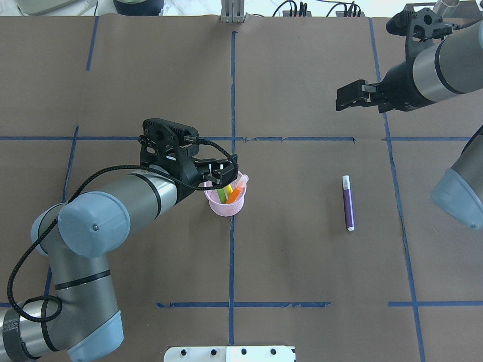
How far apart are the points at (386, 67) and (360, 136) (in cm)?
23.9
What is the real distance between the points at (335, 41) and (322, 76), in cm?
13.1
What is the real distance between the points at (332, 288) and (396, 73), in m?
0.469
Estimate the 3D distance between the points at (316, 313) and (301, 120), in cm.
47.4
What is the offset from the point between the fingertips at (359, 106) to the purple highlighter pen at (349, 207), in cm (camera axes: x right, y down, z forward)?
3.2, 20.2, 16.5
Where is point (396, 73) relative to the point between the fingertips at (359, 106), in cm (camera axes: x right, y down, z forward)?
0.3, -1.7, -14.9
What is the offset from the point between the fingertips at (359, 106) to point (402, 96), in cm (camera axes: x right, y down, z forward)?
1.1, 1.7, -15.0
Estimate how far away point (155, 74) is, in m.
0.972
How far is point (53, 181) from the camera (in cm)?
85.1
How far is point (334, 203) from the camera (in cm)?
84.0
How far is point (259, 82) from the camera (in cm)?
96.3
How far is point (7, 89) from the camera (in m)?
0.940
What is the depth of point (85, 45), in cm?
99.3
